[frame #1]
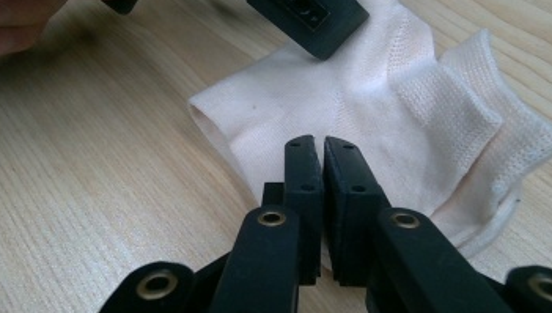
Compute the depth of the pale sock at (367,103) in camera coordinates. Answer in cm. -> 10.5
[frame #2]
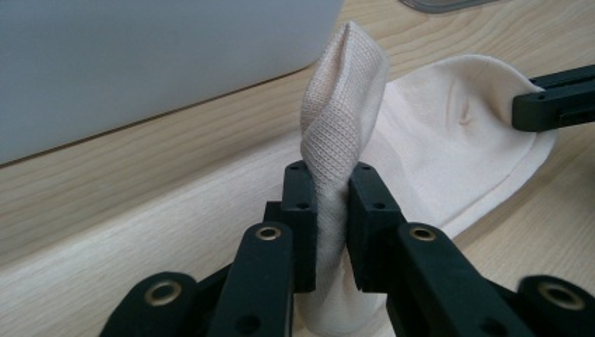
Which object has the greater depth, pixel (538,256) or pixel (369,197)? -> pixel (538,256)
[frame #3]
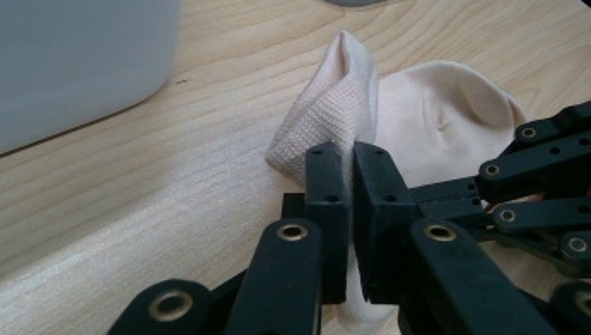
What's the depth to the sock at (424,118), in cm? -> 19.4
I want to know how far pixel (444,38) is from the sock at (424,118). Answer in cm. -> 11.7
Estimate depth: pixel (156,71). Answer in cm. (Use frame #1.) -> 15.0
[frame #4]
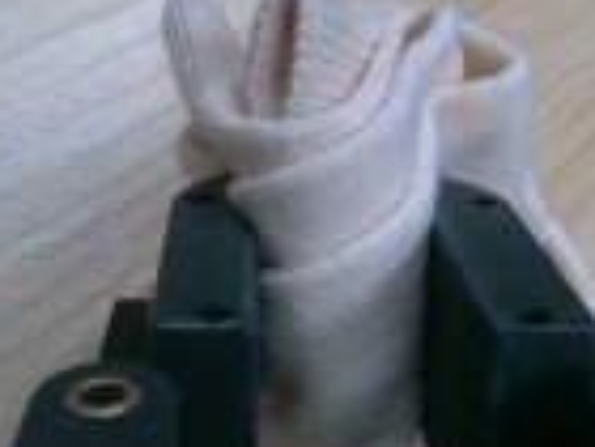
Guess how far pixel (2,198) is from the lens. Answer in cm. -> 12.8
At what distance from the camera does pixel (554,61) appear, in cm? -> 18.4
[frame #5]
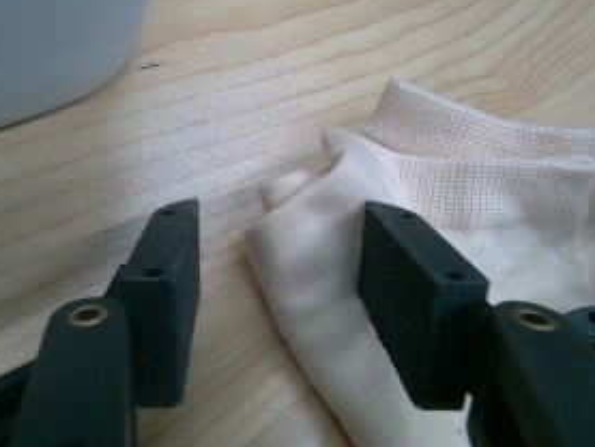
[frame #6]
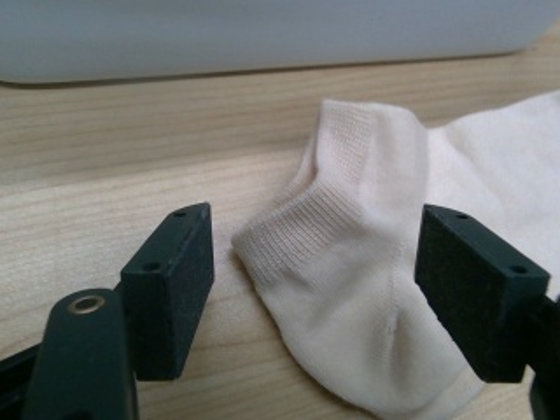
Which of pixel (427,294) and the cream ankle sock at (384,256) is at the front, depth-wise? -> pixel (427,294)
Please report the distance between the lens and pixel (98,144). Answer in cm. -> 13.5
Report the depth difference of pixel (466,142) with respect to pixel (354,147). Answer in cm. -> 2.7
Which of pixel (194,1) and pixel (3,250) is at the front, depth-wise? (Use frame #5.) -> pixel (3,250)
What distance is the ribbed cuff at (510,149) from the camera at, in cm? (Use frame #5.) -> 11.5
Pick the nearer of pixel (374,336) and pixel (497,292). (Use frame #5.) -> pixel (374,336)
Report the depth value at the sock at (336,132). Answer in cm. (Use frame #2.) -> 9.1
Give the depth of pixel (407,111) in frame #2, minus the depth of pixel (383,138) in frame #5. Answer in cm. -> 5.3
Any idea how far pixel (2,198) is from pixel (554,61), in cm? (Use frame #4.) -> 11.2
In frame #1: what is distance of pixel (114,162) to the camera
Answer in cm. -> 12.9
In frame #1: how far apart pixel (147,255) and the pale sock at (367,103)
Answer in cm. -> 8.5
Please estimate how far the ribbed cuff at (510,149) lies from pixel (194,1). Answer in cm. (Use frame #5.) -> 10.2
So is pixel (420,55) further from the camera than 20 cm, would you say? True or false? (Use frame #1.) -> False
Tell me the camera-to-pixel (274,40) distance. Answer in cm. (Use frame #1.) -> 15.5
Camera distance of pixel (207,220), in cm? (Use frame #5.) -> 11.6
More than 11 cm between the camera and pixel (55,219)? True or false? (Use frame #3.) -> True
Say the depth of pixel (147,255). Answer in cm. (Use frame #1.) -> 11.2
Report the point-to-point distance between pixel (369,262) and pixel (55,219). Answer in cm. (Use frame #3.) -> 11.5
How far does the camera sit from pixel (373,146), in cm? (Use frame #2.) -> 15.3
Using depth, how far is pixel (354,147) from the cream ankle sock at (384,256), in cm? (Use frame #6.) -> 3.8
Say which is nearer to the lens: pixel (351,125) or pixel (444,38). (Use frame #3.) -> pixel (351,125)
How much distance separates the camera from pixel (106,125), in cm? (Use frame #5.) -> 11.4
